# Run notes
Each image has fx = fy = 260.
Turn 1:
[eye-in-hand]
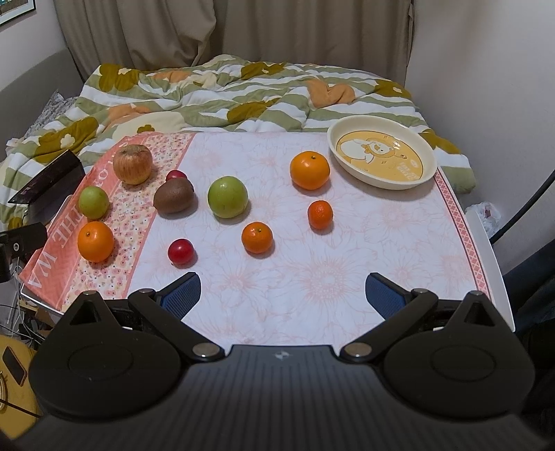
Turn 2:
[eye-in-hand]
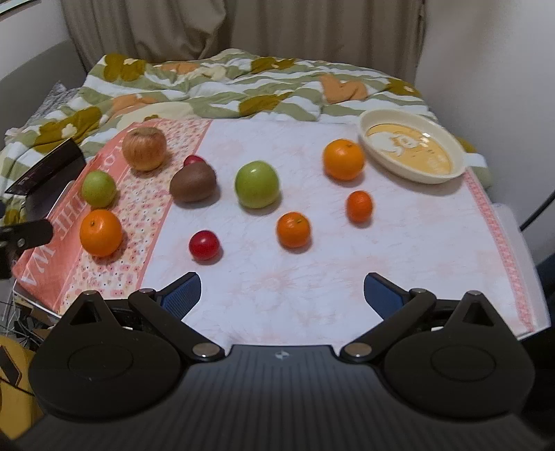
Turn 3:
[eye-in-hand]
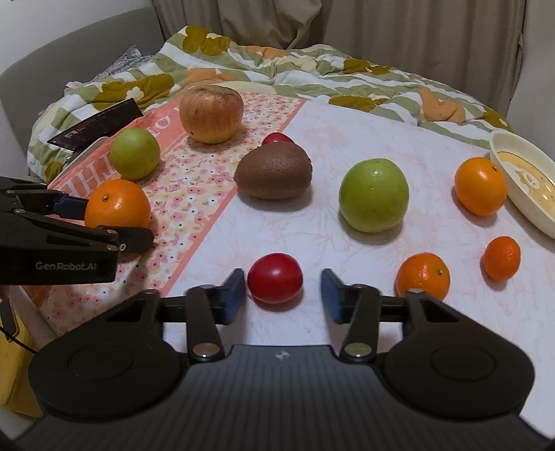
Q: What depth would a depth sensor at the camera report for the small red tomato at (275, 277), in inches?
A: 5.7 inches.
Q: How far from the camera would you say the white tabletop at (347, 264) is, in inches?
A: 6.9 inches.
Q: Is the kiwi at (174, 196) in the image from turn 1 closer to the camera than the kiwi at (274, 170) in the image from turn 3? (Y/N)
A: N.
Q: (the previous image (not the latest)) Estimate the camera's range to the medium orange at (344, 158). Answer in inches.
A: 12.6 inches.
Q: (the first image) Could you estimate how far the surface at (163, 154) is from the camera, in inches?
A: 17.6 inches.
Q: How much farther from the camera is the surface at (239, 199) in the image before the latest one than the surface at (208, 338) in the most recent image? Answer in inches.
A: 9.3 inches.
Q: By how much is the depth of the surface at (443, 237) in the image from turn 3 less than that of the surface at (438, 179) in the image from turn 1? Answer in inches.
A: 8.1 inches.
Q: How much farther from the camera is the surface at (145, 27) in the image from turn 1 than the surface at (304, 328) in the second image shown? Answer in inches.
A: 31.8 inches.
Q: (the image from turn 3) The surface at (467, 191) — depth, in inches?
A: 7.6 inches.
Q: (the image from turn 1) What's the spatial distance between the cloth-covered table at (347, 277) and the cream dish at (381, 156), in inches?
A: 9.7 inches.
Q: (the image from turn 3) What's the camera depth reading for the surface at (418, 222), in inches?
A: 7.8 inches.
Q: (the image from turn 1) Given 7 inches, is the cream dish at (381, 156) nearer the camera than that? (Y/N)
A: N.
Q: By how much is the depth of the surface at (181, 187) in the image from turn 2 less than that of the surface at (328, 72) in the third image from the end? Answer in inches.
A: 34.6 inches.
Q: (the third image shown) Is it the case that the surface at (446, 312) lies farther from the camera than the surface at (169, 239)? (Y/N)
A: N.
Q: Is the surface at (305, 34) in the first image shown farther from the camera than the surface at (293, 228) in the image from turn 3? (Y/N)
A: Y.
